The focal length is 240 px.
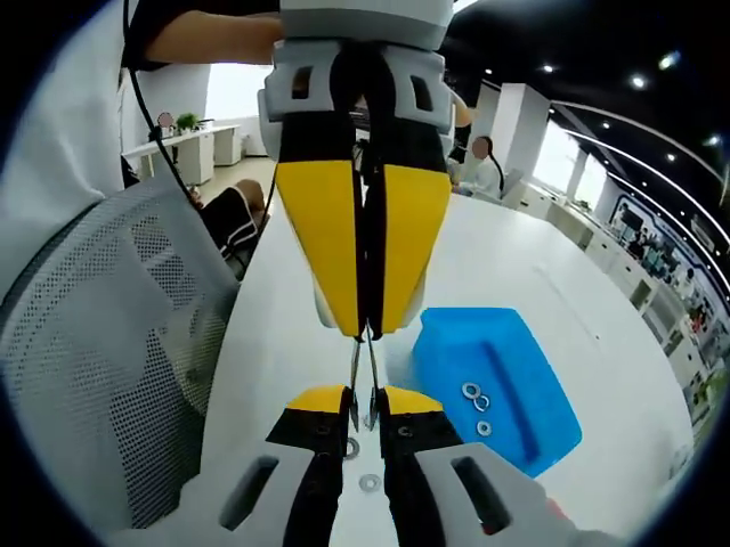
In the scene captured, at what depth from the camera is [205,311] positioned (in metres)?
0.22

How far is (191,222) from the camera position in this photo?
196 mm

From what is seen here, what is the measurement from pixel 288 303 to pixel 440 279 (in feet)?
0.71

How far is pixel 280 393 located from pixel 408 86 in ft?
0.71

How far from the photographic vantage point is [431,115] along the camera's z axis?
0.229 feet

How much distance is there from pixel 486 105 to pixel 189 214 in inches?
201.59

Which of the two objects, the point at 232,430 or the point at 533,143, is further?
the point at 533,143

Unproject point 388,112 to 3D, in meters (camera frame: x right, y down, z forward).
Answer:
(0.007, -0.057, 0.068)

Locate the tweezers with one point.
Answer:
(373, 367)

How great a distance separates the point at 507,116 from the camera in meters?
2.98

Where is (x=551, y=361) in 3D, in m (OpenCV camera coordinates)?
(0.250, 0.113, 0.242)

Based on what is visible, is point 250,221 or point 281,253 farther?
point 250,221

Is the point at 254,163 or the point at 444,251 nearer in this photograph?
the point at 444,251

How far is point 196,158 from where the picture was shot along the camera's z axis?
2305 millimetres

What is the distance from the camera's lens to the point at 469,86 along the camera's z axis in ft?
4.21

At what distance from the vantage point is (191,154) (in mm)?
2243

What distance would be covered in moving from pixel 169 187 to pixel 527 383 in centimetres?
40.7

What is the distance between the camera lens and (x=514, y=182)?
1913 millimetres
